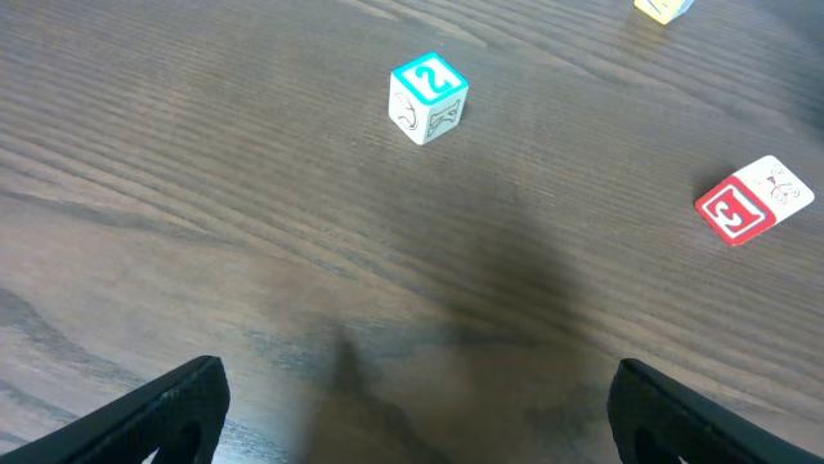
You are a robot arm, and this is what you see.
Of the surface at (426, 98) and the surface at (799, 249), the surface at (799, 249) is lower.
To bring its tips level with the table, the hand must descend 8.0 centimeters.
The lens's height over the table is 17.9 centimeters.
